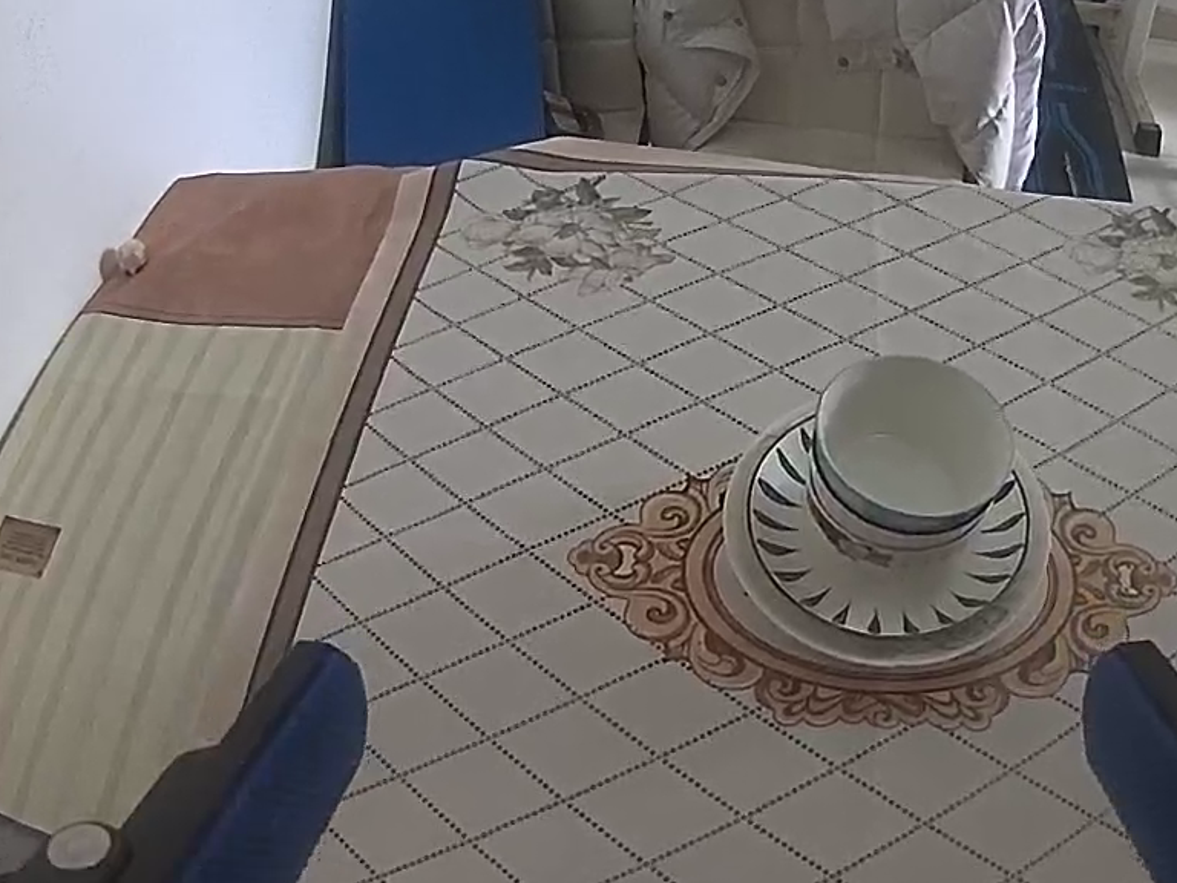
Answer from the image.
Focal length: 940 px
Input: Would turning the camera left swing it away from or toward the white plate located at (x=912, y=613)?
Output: away from
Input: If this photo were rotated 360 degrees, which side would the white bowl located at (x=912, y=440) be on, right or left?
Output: right
